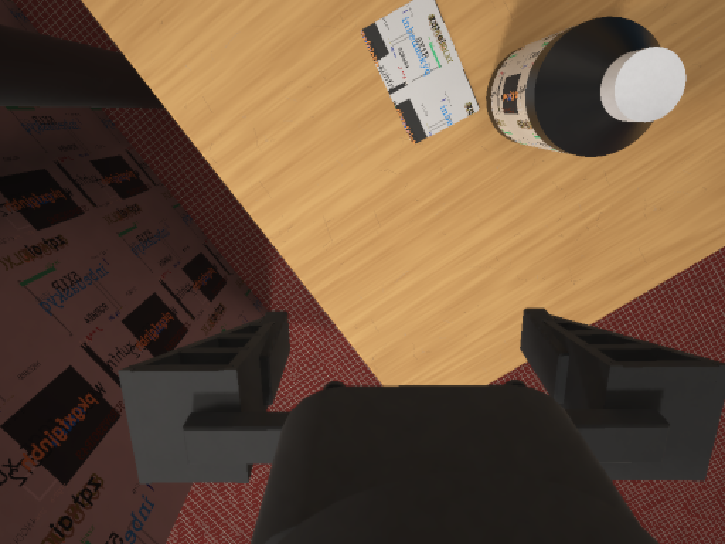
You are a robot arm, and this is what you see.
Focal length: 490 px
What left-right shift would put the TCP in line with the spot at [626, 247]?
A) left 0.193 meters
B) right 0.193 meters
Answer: B
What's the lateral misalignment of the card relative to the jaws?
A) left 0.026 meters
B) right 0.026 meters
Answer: B
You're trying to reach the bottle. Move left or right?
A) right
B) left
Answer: A
